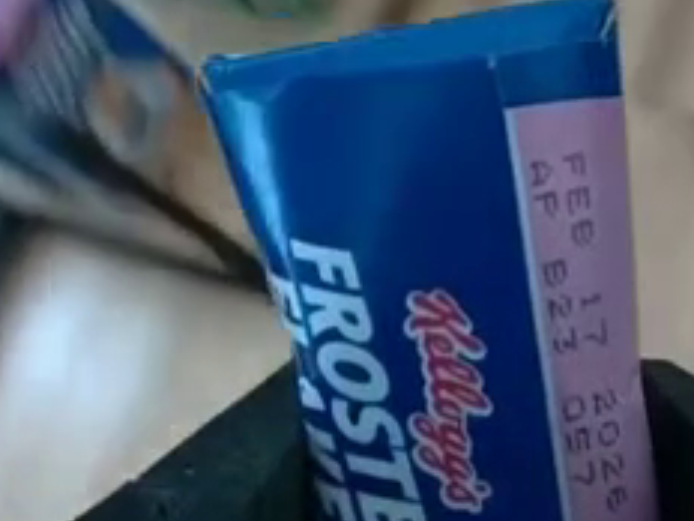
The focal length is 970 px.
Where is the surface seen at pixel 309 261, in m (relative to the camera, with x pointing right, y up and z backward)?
(-0.003, 0.000, -0.084)

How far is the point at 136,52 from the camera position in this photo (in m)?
0.424

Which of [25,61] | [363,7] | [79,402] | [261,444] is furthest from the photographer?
[79,402]

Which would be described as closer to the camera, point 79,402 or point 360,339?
point 360,339

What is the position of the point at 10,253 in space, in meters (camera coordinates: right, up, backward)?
(-0.194, 0.005, -0.569)

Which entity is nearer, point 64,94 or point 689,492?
point 689,492

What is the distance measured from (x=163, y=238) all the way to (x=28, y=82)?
10.3 cm

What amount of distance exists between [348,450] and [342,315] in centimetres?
1.2

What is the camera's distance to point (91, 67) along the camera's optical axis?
0.408m

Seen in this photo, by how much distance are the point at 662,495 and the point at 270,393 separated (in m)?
0.040

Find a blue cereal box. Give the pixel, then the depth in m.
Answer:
(459,402), 0.083 m

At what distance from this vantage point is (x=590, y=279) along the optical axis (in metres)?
0.082

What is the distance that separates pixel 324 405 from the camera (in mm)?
87

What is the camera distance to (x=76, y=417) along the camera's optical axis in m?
0.499

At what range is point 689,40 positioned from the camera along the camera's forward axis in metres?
0.427

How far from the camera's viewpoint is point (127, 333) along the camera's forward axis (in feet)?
1.659

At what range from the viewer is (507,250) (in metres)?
0.081
